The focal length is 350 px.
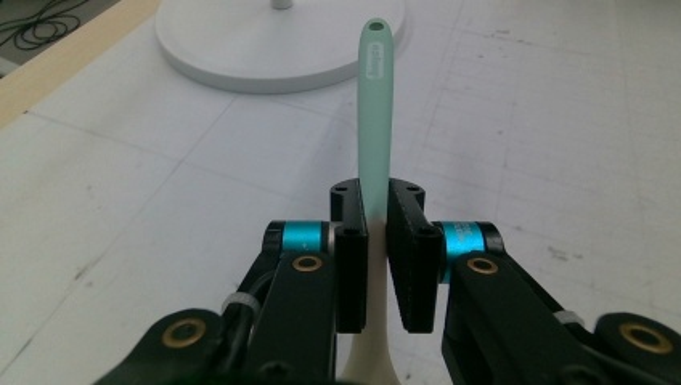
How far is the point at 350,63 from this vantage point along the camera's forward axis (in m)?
0.244

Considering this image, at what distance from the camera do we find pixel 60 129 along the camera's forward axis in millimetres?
223

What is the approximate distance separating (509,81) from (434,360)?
0.201 metres

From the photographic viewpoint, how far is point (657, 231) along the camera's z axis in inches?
6.90

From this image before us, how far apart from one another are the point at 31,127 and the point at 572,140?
0.344 meters

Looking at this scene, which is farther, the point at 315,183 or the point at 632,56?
the point at 632,56

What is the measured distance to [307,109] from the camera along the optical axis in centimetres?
23.1

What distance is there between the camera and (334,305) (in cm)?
6.3

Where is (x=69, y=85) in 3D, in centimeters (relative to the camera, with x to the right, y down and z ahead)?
(-19.5, -7.7, 25.0)

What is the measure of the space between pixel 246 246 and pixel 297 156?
0.063 metres

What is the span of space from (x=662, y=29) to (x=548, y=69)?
123mm

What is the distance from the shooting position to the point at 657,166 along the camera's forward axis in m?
0.200

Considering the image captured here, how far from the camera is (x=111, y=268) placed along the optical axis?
0.541 feet

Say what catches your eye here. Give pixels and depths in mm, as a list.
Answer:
- coat stand (265, 48): 255 mm
- handle (373, 105): 110 mm

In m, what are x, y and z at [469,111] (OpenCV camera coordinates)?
(0.086, -0.053, 0.228)

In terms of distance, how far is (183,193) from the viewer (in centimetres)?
19.1

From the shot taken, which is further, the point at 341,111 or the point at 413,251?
the point at 341,111

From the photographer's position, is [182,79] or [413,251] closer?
[413,251]
